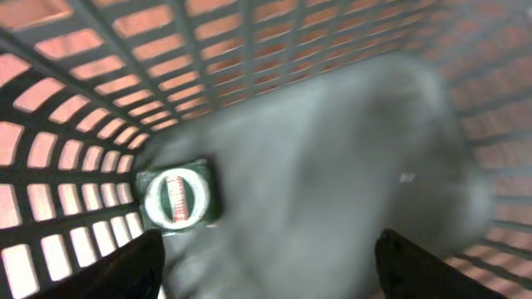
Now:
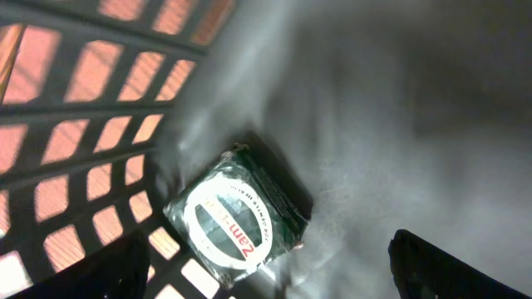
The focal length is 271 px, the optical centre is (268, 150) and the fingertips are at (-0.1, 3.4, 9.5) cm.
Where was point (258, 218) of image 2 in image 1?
[197, 201]
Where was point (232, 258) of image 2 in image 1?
[165, 220]
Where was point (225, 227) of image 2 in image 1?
[173, 199]
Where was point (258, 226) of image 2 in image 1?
[194, 206]
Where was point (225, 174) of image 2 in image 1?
[194, 169]
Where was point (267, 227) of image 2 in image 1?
[198, 208]
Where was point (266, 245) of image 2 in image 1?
[192, 218]
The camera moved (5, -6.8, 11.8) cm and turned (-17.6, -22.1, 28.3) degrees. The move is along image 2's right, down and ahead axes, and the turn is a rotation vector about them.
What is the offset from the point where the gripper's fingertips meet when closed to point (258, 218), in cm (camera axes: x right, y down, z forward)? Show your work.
In image 1: (197, 201)
Lens distortion: small
Corrected for the turn = (197, 201) rotated by (17.6, 22.1, -28.3) degrees = (312, 120)
Disparity in y = 120 - 218 = -98 px
Pixels from centre = 120 - 150 = -30 px
Depth = (focal length · move down - pixels from centre · move ahead) / disparity = (271 · (-6.8) - (-30) · 11.8) / (-98) = (-1842.8 - (-354)) / (-98) = -1488.8 / (-98) = 15.2 cm
Right of the camera = (x - centre x) · depth / focal length = (258 - 268) · 15.2 / 271 = -0.6 cm
Down from the camera = (y - centre y) · depth / focal length = (218 - 150) · 15.2 / 271 = 3.8 cm
Offset = (right, down, depth) - fingertips = (-0.6, 3.8, 15.2) - (-0.1, 3.4, 9.5) = (-0.5, 0.4, 5.7) cm
Between the fingers? no
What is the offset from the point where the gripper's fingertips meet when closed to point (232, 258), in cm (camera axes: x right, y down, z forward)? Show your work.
In image 1: (165, 220)
Lens distortion: small
Corrected for the turn = (165, 220) rotated by (17.6, 22.1, -28.3) degrees = (294, 148)
Disparity in y = 148 - 258 = -110 px
Pixels from centre = 148 - 150 = -2 px
Depth = (focal length · move down - pixels from centre · move ahead) / disparity = (271 · (-6.8) - (-2) · 11.8) / (-110) = (-1842.8 - (-23.6)) / (-110) = -1819.2 / (-110) = 16.5 cm
Right of the camera = (x - centre x) · depth / focal length = (232 - 268) · 16.5 / 271 = -2.2 cm
Down from the camera = (y - centre y) · depth / focal length = (258 - 150) · 16.5 / 271 = 6.6 cm
Offset = (right, down, depth) - fingertips = (-2.2, 6.6, 16.5) - (-0.1, 3.4, 9.5) = (-2.1, 3.2, 7.0) cm
Between the fingers? no
